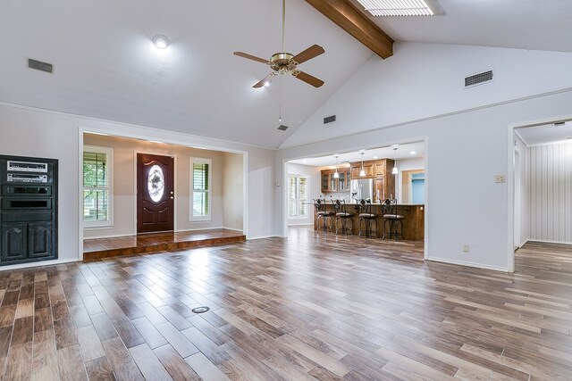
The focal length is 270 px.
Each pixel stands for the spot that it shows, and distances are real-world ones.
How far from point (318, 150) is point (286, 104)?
1.40m

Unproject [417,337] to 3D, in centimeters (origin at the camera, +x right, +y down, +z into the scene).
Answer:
(104, 116, 216)

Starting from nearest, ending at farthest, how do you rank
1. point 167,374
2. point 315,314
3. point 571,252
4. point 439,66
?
1. point 167,374
2. point 315,314
3. point 439,66
4. point 571,252

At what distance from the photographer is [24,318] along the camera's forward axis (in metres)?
2.52

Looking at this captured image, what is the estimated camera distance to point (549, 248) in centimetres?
601

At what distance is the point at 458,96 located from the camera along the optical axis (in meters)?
4.54

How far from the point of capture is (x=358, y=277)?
377 centimetres

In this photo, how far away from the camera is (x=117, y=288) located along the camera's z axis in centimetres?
333

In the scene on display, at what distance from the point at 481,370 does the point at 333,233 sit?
7.09 metres

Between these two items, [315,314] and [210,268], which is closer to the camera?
[315,314]

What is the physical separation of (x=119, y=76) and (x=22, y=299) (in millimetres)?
3251

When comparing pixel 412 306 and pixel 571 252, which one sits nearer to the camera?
pixel 412 306

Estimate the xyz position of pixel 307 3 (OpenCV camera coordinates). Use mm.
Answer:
(318, -2724, 3980)

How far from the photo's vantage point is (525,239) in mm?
6984

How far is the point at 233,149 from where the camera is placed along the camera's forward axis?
23.2 feet

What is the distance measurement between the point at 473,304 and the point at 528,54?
360 cm

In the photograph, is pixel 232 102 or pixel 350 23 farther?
pixel 232 102

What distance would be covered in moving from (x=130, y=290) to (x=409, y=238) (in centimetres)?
662

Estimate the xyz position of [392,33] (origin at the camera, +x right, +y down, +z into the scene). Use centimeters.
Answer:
(192, -283, 494)

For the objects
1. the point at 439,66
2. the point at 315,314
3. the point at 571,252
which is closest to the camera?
the point at 315,314

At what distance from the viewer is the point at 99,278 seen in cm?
372

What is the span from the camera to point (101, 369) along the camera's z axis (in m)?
1.76

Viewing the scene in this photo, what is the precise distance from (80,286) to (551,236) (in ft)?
32.3
